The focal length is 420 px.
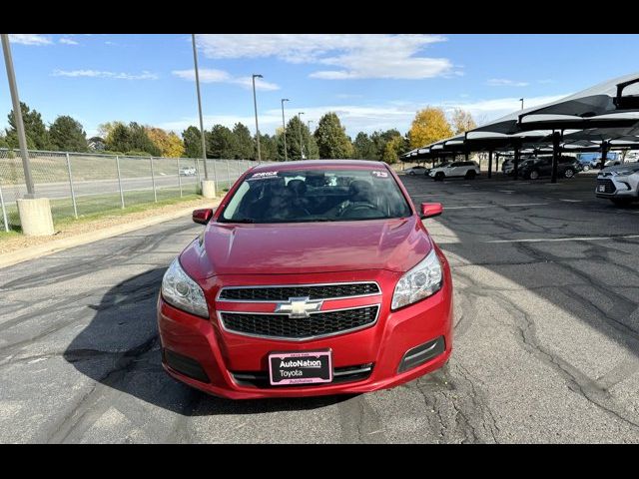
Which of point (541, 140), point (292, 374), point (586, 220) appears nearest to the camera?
point (292, 374)

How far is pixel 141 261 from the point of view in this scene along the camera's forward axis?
719 cm

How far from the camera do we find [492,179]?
116 feet

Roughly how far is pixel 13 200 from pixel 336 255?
13.5m

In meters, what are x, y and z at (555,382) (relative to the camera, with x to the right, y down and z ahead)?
(1.62, 0.99, 2.91)

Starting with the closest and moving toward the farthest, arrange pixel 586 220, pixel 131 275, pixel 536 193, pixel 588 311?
pixel 588 311
pixel 131 275
pixel 586 220
pixel 536 193

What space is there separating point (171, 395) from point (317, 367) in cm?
122

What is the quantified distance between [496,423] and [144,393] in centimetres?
230

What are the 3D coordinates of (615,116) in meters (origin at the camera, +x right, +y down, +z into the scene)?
(13.68, -5.70, 19.53)

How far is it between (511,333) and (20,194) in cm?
1384

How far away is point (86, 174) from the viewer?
16.9 meters

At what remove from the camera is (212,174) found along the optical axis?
3350cm

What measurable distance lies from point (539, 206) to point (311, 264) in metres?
13.8

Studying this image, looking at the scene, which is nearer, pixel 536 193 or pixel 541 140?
pixel 536 193

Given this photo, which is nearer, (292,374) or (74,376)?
(292,374)

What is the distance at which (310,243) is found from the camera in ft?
9.10

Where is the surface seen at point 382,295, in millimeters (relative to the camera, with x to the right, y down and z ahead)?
(352, 313, 2348)

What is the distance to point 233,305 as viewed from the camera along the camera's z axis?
7.66 feet

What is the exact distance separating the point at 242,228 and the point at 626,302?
406cm

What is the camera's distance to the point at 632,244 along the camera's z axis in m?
7.19

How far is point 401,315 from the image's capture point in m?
2.38

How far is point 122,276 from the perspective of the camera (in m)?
6.21

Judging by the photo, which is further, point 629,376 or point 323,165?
point 323,165
